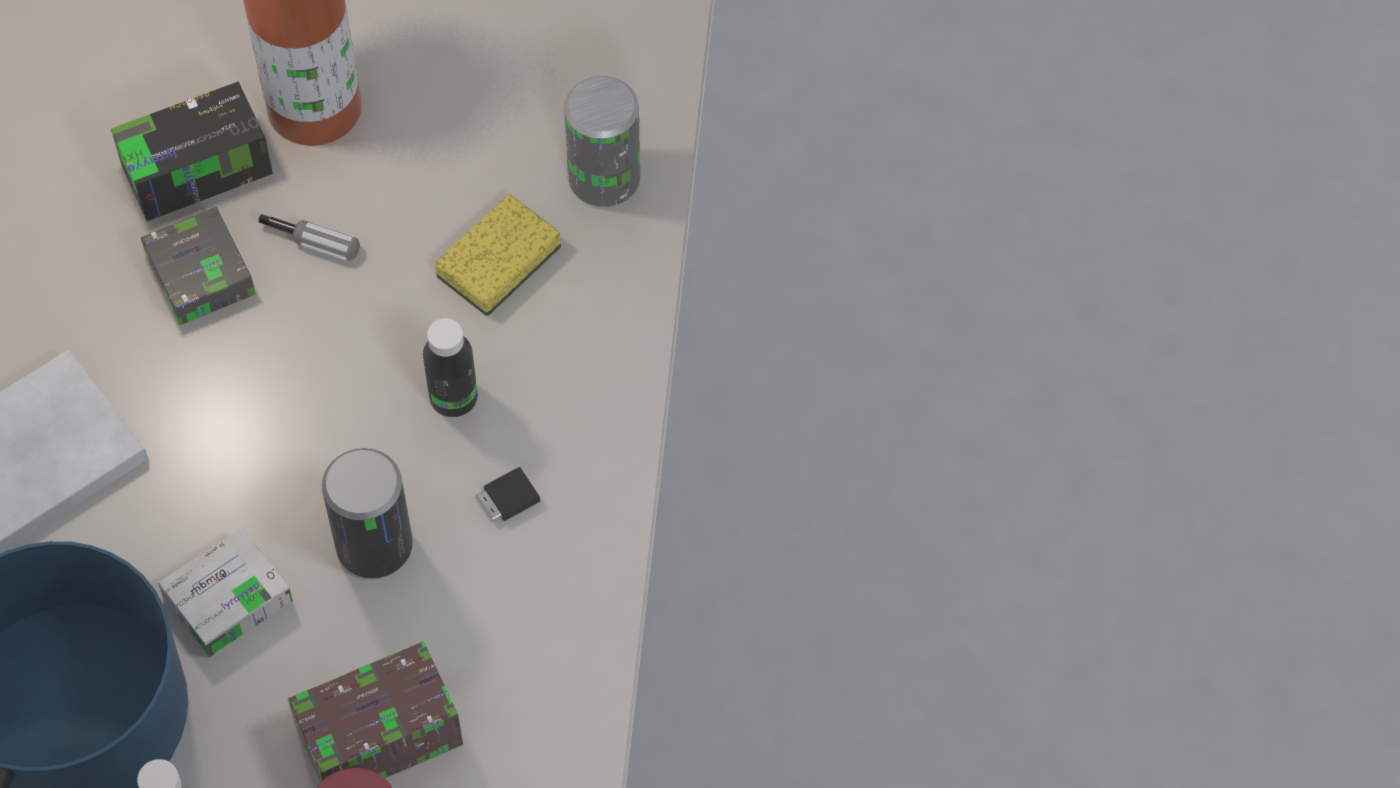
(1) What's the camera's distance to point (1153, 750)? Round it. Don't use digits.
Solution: Three hundred forty-six centimetres
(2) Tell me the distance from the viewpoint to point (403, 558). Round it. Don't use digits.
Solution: Two hundred fifty-seven centimetres
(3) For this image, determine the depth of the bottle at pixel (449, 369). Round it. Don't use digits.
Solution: Two hundred fifty-eight centimetres
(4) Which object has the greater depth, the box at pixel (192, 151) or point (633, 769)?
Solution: Point (633, 769)
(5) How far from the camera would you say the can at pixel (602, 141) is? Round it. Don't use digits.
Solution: Two hundred sixty-six centimetres
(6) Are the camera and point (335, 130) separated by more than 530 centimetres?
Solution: No
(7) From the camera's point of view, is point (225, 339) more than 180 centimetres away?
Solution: Yes
